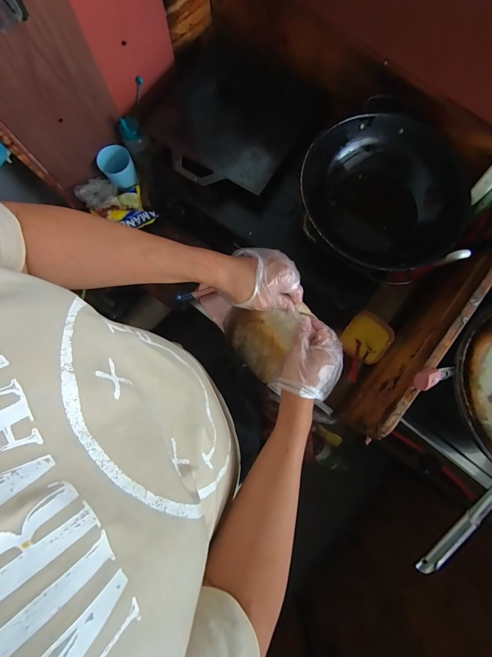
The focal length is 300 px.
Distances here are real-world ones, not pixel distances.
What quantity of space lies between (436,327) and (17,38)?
2.650 ft

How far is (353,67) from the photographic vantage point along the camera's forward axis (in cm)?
55.8

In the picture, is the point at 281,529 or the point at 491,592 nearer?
the point at 281,529

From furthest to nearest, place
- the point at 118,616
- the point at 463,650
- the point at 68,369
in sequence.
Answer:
1. the point at 463,650
2. the point at 68,369
3. the point at 118,616

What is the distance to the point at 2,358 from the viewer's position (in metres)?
0.19

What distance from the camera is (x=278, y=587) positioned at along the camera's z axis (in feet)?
1.07

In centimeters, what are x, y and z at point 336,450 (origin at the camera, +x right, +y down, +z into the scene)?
(30.3, 40.0, 100.3)

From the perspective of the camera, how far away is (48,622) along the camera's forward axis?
5.70 inches

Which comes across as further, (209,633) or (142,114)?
(142,114)

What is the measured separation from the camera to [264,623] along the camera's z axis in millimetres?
308

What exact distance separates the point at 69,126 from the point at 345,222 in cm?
59.5

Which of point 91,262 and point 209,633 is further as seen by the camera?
point 91,262

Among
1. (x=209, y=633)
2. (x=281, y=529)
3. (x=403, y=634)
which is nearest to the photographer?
(x=209, y=633)

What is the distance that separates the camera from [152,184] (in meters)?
0.75

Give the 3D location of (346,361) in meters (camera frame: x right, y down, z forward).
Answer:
(0.218, 0.068, 0.641)

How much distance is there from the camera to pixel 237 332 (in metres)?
0.60

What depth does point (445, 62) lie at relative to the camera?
0.53 metres

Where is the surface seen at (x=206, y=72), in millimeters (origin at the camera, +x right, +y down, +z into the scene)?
(-87, -574, 660)

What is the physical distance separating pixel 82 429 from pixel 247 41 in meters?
0.80

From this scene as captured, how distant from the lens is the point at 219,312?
0.72 metres

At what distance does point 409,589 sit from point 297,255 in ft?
3.06

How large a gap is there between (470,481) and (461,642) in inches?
14.23

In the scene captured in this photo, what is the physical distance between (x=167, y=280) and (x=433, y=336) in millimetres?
431
